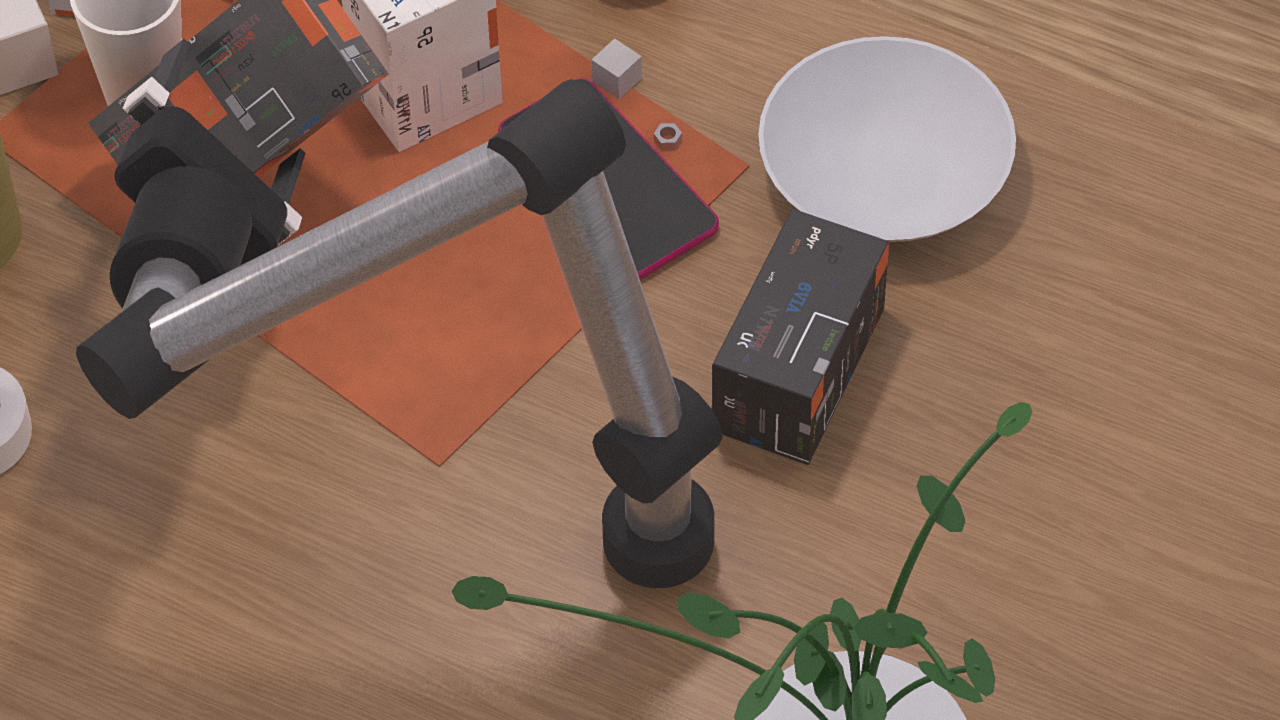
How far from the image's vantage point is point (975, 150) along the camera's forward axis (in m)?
2.466

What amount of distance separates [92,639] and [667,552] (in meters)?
0.352

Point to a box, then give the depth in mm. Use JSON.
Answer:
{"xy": [799, 335], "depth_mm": 2310}

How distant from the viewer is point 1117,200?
245.9 centimetres

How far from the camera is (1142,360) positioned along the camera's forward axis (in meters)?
2.388

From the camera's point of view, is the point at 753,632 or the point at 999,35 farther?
the point at 999,35

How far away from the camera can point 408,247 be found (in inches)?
82.09

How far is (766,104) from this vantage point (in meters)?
2.456

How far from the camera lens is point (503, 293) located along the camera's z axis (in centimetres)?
242.0

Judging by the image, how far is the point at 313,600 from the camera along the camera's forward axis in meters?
2.294

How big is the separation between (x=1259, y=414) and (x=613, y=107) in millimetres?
472

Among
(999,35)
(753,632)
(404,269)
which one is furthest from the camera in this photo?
(999,35)

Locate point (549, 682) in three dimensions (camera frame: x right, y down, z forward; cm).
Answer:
(-5.4, 19.4, 226.0)

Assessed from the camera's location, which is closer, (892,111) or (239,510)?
(239,510)

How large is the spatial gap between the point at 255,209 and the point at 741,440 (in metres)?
0.337

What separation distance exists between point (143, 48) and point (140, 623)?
1.256 feet

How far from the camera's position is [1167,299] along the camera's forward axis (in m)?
2.414

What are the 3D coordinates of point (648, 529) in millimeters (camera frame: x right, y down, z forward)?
(5, 102, 2263)
